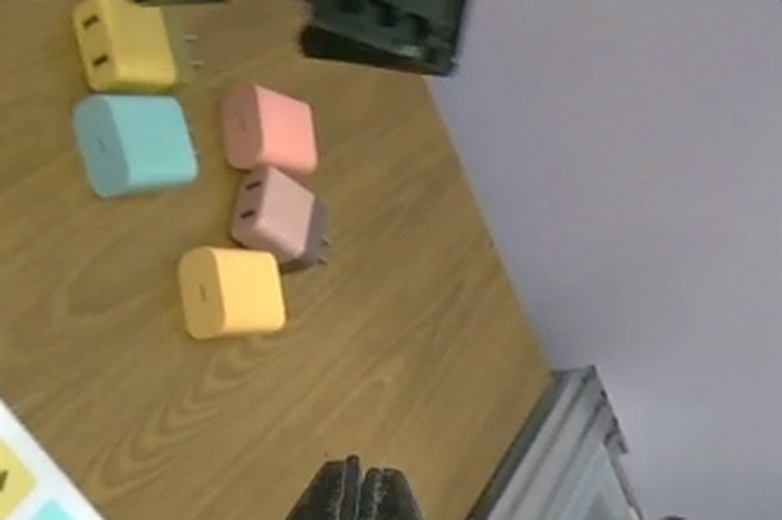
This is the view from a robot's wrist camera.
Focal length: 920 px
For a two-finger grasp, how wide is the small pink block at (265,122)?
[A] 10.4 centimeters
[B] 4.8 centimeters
B
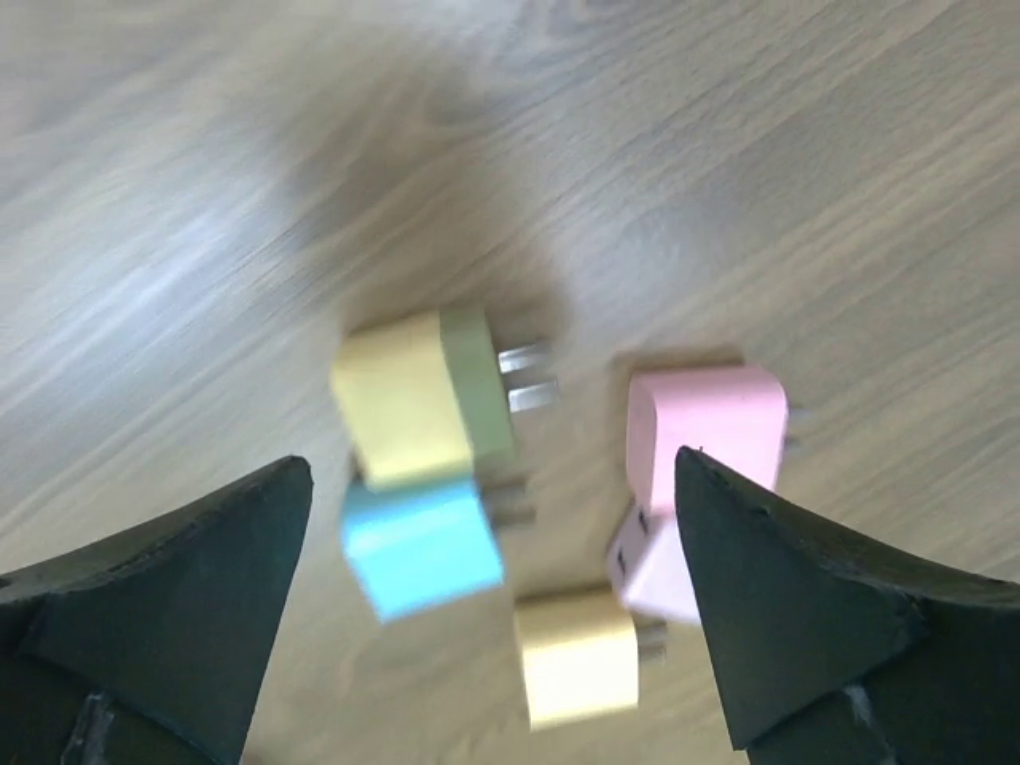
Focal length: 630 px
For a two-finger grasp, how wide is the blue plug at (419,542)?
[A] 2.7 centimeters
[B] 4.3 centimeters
B
